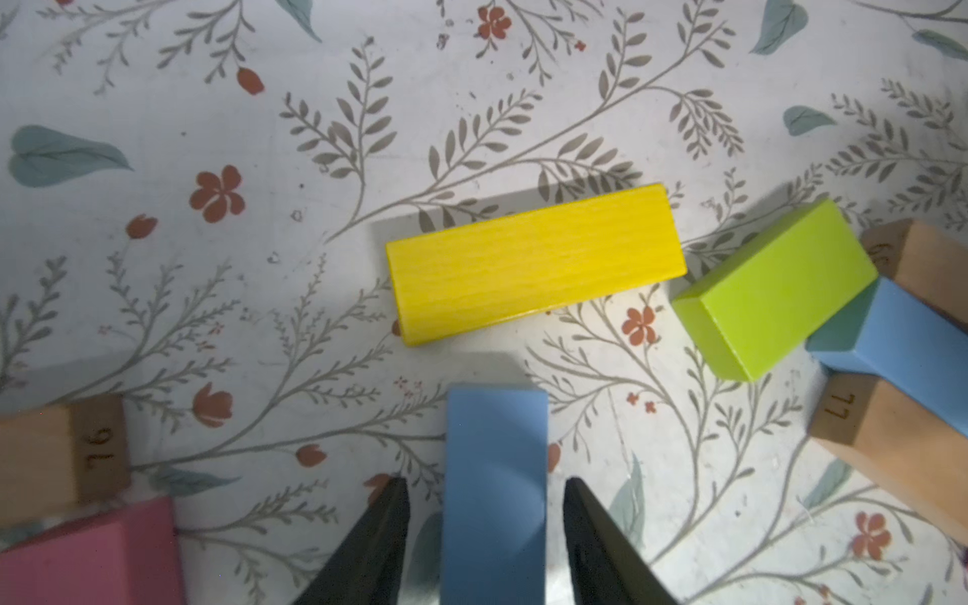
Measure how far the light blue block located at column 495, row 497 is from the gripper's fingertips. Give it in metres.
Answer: The straight-line distance between the gripper tips and the light blue block located at column 495, row 497 is 0.004 metres.
